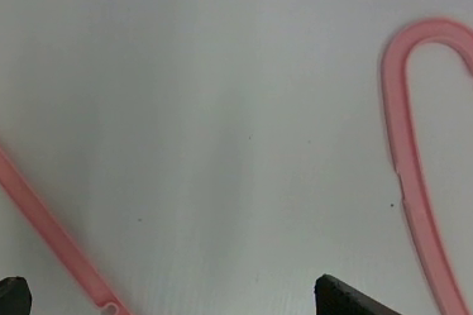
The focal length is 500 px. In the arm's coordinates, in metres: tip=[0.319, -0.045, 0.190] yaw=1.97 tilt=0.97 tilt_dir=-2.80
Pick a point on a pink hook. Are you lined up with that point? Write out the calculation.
Pink hook: at (445, 32)
Going straight down, the gripper lands at: (146, 281)
Offset right in the image ≈ 0.209 m
Offset up in the image ≈ 0.173 m
Image right, in the arm's axes = (cos(yaw), sin(yaw)) = (cos(1.97), sin(1.97)) = (-0.389, 0.921)
Image up, in the arm's axes = (-sin(yaw), cos(yaw)) = (-0.921, -0.389)
Move = offset right × image right + offset up × image up = 0.209 × (-0.389, 0.921) + 0.173 × (-0.921, -0.389) = (-0.241, 0.125) m
Target = tip + move = (0.319, -0.045) + (-0.241, 0.125) = (0.078, 0.080) m
Length of the move = √((-0.241)² + 0.125²) = 0.271 m
Lined up (within 0.02 m)? 0.271 ≥ 0.02, so no
